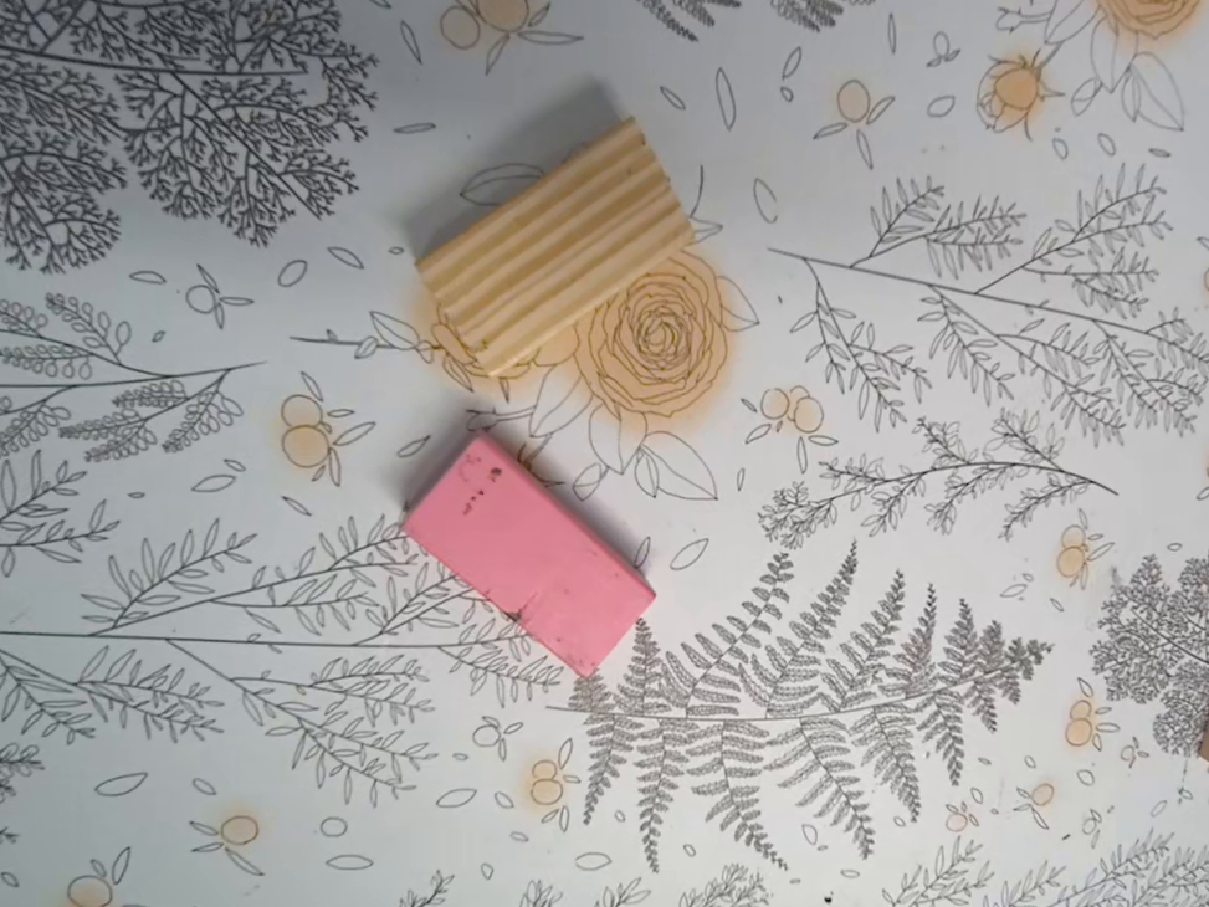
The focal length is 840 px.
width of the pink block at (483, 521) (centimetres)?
3 cm or so.

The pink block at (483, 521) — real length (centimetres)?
It's 6 cm long.

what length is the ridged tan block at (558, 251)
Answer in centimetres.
6 cm, roughly.

